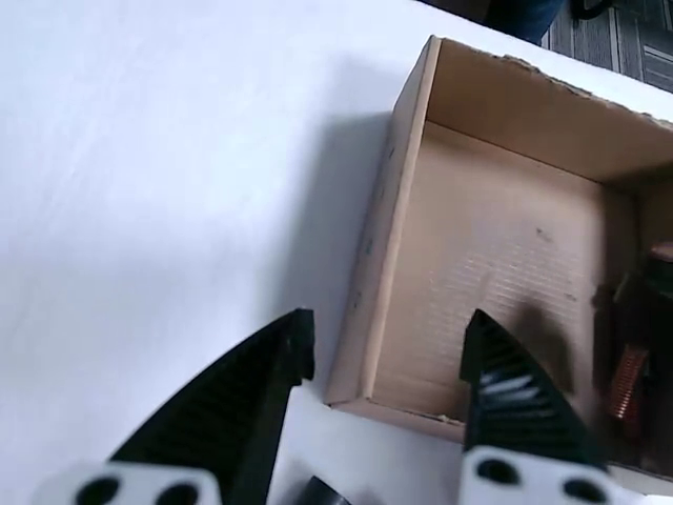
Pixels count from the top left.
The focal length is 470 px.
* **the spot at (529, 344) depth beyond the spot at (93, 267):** 3.3 cm.
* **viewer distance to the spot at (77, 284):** 19.5 cm.
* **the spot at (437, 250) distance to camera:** 24.2 cm.
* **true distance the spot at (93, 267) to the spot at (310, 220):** 9.7 cm.
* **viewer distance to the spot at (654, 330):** 21.9 cm.
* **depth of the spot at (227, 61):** 25.6 cm.
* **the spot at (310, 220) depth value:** 23.0 cm.
